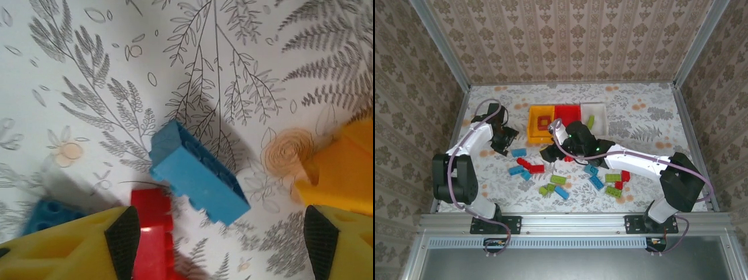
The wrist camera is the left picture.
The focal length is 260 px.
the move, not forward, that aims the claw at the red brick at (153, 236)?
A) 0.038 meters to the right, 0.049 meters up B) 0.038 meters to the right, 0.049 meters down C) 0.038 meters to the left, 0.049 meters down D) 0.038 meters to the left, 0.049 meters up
C
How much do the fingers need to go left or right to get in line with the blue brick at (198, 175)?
0.012 meters to the left
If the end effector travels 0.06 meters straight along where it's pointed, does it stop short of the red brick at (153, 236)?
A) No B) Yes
A
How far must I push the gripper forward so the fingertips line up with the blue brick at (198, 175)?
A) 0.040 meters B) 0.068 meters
A
